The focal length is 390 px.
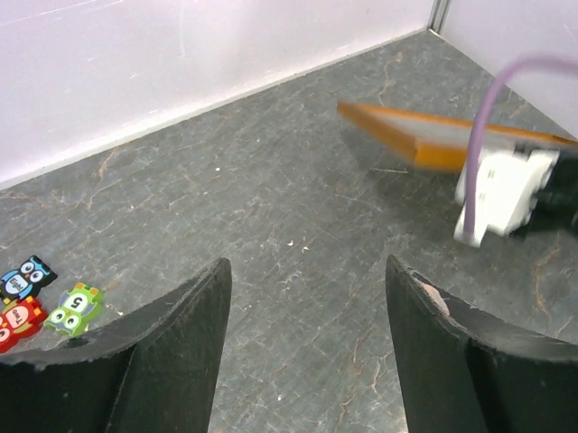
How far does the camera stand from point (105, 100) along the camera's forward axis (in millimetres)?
708

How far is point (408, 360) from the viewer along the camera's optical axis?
0.364 ft

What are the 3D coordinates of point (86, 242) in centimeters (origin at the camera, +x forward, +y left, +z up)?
(63.6, 32.1, -4.1)

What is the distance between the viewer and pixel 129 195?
26.95 inches

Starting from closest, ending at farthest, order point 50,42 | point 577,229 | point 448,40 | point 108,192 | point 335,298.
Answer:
point 577,229, point 335,298, point 50,42, point 108,192, point 448,40

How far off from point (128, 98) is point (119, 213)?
0.219 m

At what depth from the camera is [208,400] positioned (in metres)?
0.114

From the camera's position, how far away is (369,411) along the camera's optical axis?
486 millimetres

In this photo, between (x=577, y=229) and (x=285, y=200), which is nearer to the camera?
(x=577, y=229)

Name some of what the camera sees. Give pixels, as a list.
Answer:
- purple cable (482,114)

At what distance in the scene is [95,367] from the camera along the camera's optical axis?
57 millimetres

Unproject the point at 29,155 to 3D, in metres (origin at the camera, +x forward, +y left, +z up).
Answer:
(0.710, 0.456, 0.107)

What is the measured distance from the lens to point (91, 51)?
64.3 cm

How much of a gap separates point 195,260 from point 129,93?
1.123 ft

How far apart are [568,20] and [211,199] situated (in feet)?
2.408

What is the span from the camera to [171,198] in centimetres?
67.9

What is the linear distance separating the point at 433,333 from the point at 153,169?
694mm

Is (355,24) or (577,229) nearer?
(577,229)
